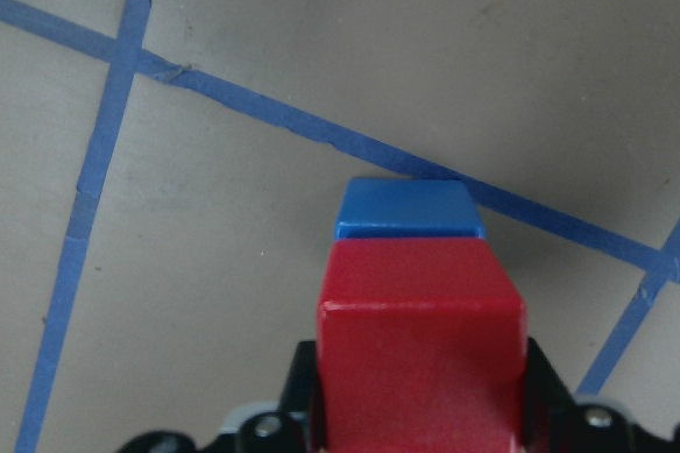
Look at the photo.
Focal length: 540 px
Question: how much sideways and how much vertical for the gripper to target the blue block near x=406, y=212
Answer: left by 1 mm, up by 43 mm

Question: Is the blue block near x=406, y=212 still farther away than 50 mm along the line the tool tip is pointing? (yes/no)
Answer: no

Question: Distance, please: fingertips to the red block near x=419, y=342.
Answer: 37 mm

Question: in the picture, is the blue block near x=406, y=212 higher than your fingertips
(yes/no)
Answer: yes

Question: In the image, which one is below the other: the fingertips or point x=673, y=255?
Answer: the fingertips

